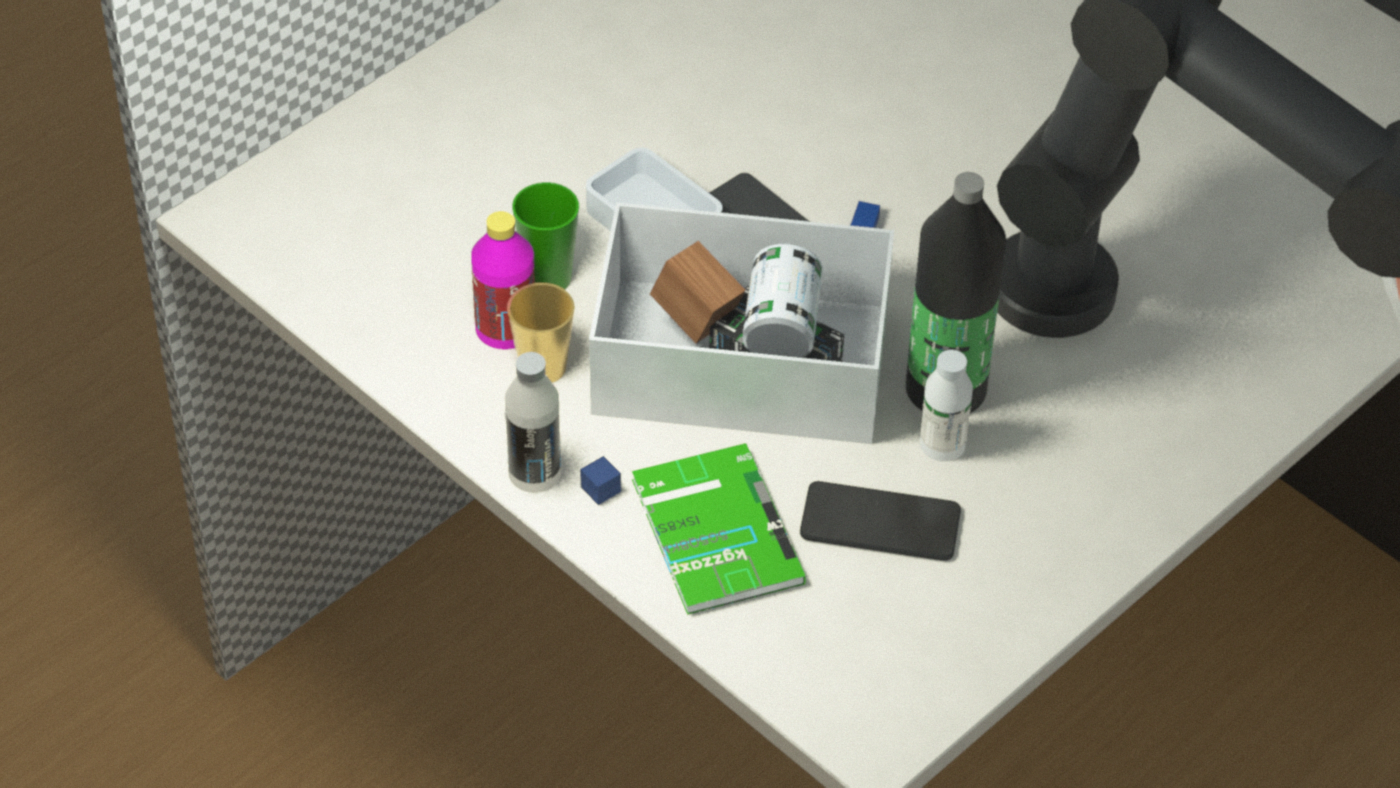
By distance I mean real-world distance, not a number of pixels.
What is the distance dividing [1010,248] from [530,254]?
0.538m

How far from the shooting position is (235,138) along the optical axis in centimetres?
353.3

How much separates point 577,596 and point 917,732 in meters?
1.255

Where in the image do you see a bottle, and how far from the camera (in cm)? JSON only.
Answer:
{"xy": [498, 278], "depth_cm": 330.4}

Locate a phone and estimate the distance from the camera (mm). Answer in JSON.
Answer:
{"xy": [880, 520], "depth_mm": 3231}

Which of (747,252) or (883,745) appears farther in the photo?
(747,252)

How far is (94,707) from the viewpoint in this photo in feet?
13.551

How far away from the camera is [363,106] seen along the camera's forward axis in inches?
143.08

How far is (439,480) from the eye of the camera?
4.275 m

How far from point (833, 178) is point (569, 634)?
0.926 m

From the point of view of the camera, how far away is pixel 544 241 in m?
3.364

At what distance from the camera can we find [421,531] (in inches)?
169.91

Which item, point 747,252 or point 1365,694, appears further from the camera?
point 1365,694

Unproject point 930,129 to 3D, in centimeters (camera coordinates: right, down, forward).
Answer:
(26.7, -30.6, 362.3)

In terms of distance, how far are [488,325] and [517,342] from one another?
0.212ft

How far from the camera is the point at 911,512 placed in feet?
10.626

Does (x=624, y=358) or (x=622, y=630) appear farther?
(x=622, y=630)

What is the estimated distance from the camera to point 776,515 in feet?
10.581

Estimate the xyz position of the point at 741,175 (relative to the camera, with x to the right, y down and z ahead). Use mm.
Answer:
(47, -248, 3558)
